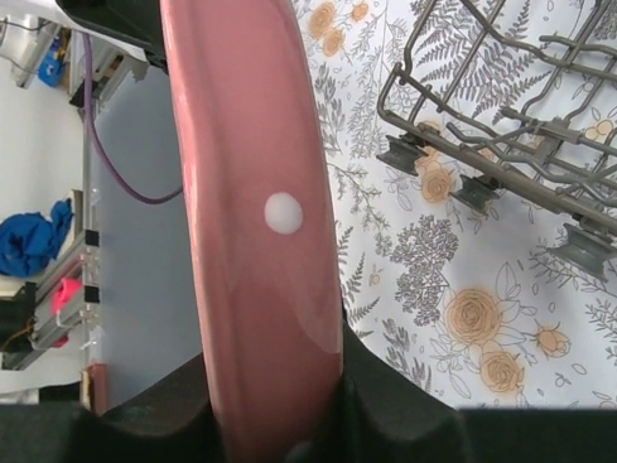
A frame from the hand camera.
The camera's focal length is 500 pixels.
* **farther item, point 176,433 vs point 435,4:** point 435,4
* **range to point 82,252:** 34.4 in
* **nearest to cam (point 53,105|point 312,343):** point 312,343
